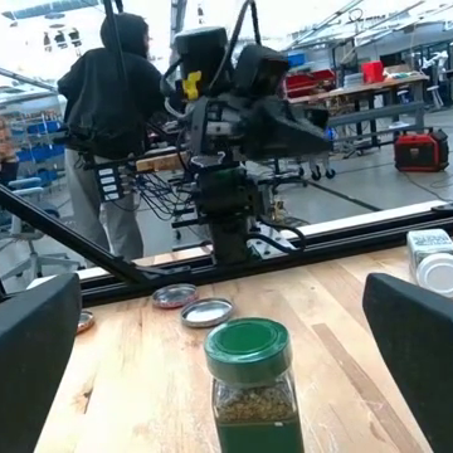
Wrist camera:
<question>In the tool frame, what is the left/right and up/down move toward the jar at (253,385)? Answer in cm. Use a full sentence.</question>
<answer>Aligning the claw with the jar at (253,385) in the tool frame takes 2.2 cm right and 8.6 cm down.</answer>
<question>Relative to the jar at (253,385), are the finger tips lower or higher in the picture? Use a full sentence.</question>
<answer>In the picture, the finger tips appear higher than the jar at (253,385).</answer>
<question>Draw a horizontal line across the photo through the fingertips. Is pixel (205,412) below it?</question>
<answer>Yes.</answer>
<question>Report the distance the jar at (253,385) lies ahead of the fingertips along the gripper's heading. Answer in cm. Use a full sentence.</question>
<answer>Only counting the approach direction, the jar at (253,385) is forward of the fingertip plane by 6.1 cm.</answer>
